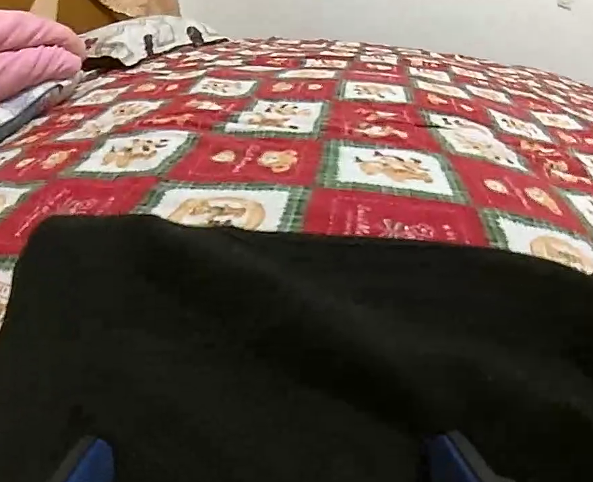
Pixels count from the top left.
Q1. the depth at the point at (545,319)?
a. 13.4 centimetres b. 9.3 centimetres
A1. a.

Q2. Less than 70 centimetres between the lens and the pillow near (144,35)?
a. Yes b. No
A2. b.

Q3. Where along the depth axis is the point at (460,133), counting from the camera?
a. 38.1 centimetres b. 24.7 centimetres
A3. a.

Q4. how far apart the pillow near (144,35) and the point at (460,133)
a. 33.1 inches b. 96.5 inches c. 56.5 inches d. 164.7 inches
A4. a.

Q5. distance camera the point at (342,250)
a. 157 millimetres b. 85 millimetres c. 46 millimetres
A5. a.

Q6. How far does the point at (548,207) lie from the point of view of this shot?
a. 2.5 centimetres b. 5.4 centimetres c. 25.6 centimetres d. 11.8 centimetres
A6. c.

